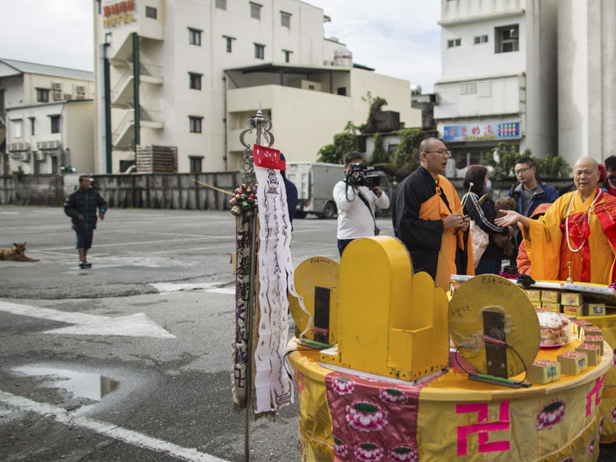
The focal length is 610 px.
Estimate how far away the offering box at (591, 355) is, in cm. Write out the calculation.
Edges: (575, 350), (599, 350)
Actual size ≈ 11.0 cm
Apparent size = 599 − 575 = 24 px
Distance from the camera = focal length × actual size / apparent size = 610 × 11.0 / 24 = 279.6 cm
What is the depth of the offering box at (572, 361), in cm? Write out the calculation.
Edges: (556, 360), (587, 360)
Actual size ≈ 13.0 cm
Apparent size = 587 − 556 = 31 px
Distance from the camera = focal length × actual size / apparent size = 610 × 13.0 / 31 = 255.8 cm
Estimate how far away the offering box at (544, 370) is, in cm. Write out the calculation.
Edges: (527, 372), (561, 372)
Actual size ≈ 13.8 cm
Apparent size = 561 − 527 = 34 px
Distance from the camera = focal length × actual size / apparent size = 610 × 13.8 / 34 = 247.6 cm
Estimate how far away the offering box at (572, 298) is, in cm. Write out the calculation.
Edges: (560, 299), (582, 299)
Actual size ≈ 12.4 cm
Apparent size = 582 − 560 = 22 px
Distance from the camera = focal length × actual size / apparent size = 610 × 12.4 / 22 = 343.8 cm
